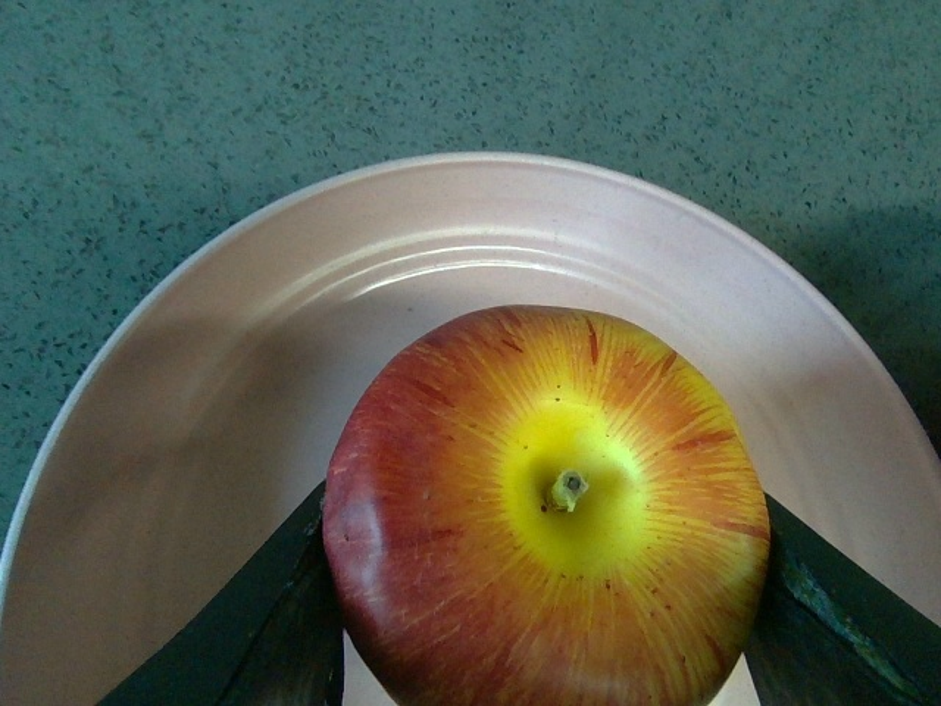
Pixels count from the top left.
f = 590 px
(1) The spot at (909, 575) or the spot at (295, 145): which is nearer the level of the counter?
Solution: The spot at (295, 145) is lower.
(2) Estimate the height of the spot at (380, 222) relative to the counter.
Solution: It's 0.021 meters up.
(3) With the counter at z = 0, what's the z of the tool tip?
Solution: The tips are 0.047 meters up.
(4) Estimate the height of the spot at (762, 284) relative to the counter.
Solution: It's 0.025 meters up.
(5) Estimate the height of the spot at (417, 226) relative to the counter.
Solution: Its height is 0.019 meters.
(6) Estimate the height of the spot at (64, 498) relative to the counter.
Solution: Its height is 0.026 meters.
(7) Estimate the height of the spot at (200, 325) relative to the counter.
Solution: Its height is 0.022 meters.
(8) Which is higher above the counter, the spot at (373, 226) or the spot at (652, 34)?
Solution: The spot at (373, 226) is higher.
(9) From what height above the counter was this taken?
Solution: It's 0.147 meters up.
